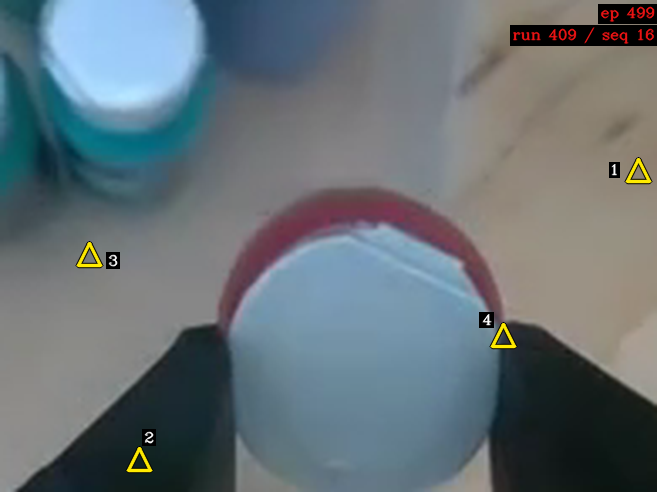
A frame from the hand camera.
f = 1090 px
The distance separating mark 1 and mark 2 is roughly 253 mm.
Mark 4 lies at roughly 105 mm from the camera.
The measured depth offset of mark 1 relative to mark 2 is 230 mm.
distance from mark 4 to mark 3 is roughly 189 mm
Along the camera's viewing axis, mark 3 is 277 mm out.
